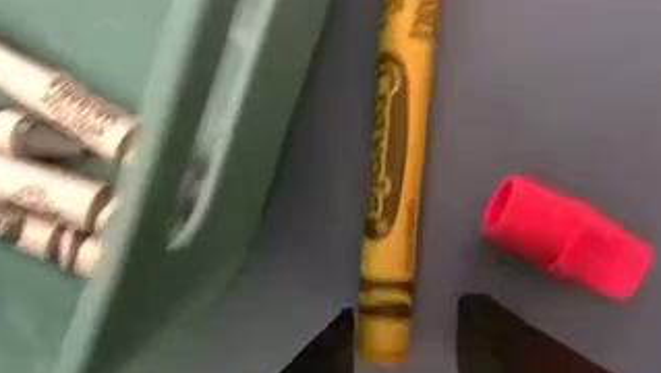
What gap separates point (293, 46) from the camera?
9.6cm

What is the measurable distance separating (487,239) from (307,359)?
0.134 feet

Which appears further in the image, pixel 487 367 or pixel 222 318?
pixel 222 318

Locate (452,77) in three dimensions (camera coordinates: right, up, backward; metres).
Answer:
(0.019, 0.017, -0.107)

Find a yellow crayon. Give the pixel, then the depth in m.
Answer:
[396,79], 0.104 m

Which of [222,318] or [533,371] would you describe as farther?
[222,318]

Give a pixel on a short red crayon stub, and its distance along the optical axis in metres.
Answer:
(570, 237), 0.095 metres

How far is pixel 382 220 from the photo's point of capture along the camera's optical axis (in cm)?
10.5

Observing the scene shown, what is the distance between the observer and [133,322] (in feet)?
0.227

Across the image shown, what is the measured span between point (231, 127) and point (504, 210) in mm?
42

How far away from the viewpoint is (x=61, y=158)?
0.394 feet

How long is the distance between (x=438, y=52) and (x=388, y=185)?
0.075 feet

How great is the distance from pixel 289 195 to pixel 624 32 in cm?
5.8

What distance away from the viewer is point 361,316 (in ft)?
0.353

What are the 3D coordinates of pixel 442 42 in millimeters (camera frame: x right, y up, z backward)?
(18, 23, -108)

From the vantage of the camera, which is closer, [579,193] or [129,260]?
[129,260]

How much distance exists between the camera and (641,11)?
100mm

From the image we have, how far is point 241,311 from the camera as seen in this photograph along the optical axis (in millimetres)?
117

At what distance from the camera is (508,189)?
99 mm
